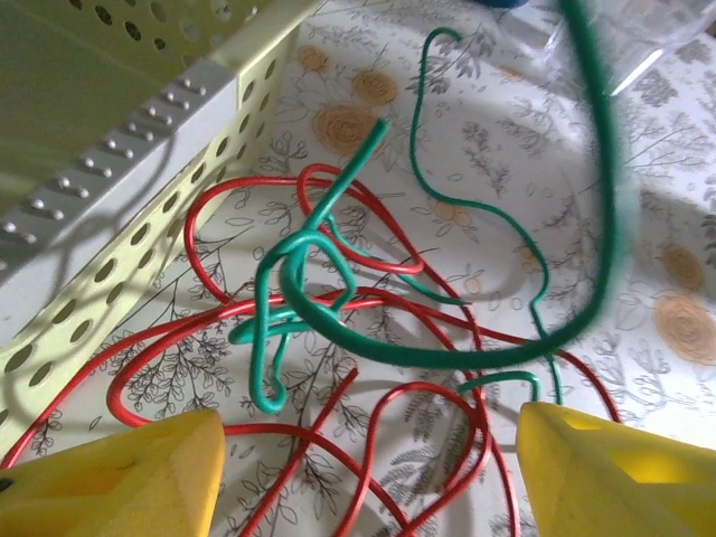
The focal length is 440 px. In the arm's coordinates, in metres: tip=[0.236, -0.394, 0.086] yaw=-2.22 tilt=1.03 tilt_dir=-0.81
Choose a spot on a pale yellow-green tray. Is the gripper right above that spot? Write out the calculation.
Pale yellow-green tray: pixel (58, 114)
Where the gripper would land: (322, 469)
Offset right in the picture ≈ -0.121 m
Offset up in the picture ≈ 0.134 m
Picture right, in the arm's axes = (cos(yaw), sin(yaw)) = (cos(-2.22), sin(-2.22)) = (-0.605, -0.797)
Picture up, in the arm's axes = (-sin(yaw), cos(yaw)) = (0.797, -0.605)
Move = offset right × picture right + offset up × picture up = -0.121 × (-0.605, -0.797) + 0.134 × (0.797, -0.605) = (0.180, 0.015) m
Goal = tip + move = (0.236, -0.394) + (0.180, 0.015) = (0.416, -0.379) m
Distance to move = √(0.180² + 0.015²) = 0.181 m
Lined up (within 0.02 m)? 0.181 ≥ 0.02, so no
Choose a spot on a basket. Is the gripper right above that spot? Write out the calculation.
Basket: pixel (195, 67)
Where the gripper would land: (322, 469)
Offset right in the picture ≈ -0.049 m
Offset up in the picture ≈ 0.080 m
Picture right, in the arm's axes = (cos(yaw), sin(yaw)) = (cos(-2.22), sin(-2.22)) = (-0.605, -0.797)
Picture up, in the arm's axes = (-sin(yaw), cos(yaw)) = (0.797, -0.605)
Move = offset right × picture right + offset up × picture up = -0.049 × (-0.605, -0.797) + 0.080 × (0.797, -0.605) = (0.093, -0.009) m
Goal = tip + move = (0.236, -0.394) + (0.093, -0.009) = (0.329, -0.403) m
Distance to move = √(0.093² + (-0.009)²) = 0.093 m
Lined up (within 0.02 m)? 0.093 ≥ 0.02, so no
